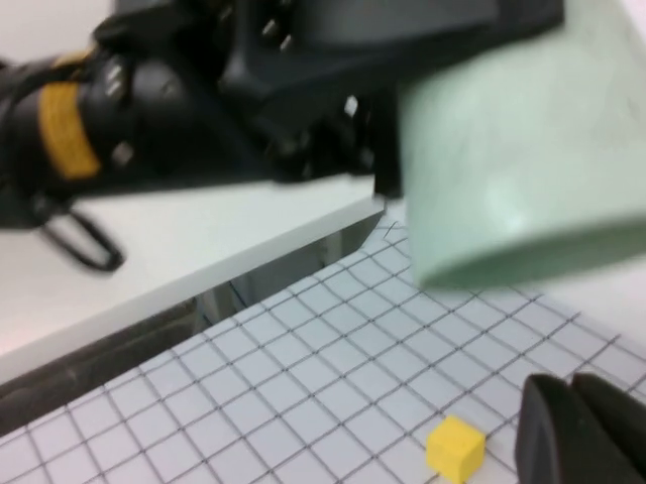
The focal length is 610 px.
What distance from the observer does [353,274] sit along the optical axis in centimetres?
75.2

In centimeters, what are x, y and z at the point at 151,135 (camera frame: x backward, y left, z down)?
(-22.6, 6.0, -4.2)

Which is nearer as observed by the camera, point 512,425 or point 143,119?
point 143,119

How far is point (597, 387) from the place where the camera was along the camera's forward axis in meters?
0.105

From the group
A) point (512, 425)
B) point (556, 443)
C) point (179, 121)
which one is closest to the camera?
point (556, 443)

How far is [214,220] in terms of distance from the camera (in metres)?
0.825

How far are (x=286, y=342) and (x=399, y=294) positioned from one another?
14.7 cm

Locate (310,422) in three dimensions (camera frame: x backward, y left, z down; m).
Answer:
(-0.571, 0.005, 0.163)

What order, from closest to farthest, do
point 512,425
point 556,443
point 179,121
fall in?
1. point 556,443
2. point 179,121
3. point 512,425

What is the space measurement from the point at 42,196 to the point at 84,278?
521mm

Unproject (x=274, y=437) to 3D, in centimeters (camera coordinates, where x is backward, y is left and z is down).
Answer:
(-56.2, 3.8, 17.3)

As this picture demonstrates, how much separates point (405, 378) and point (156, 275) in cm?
32.2

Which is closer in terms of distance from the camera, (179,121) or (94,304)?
(179,121)

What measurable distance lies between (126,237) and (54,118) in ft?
1.960

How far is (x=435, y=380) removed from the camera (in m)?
0.604

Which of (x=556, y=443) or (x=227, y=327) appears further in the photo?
(x=227, y=327)

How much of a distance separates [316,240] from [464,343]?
258 mm

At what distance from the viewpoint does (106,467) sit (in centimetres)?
54.7

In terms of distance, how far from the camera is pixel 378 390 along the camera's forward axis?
0.599 metres

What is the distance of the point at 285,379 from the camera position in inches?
24.42

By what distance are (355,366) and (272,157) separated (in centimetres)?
43.4

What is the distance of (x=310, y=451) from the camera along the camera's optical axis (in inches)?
21.61

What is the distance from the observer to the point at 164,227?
0.822 metres
